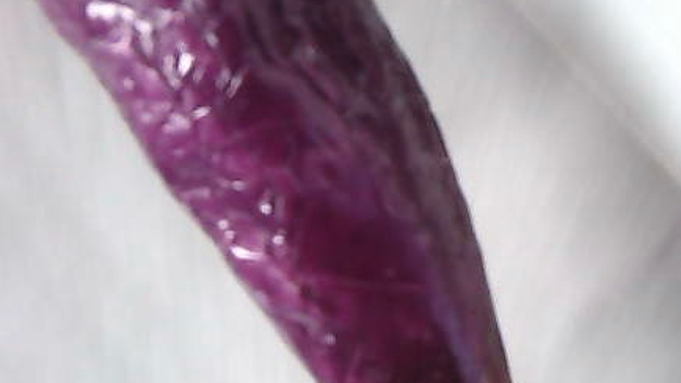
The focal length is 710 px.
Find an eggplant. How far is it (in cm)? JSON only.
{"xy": [242, 49], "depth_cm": 8.1}
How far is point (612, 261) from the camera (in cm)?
21.4
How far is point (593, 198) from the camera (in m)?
0.213
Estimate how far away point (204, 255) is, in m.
0.235
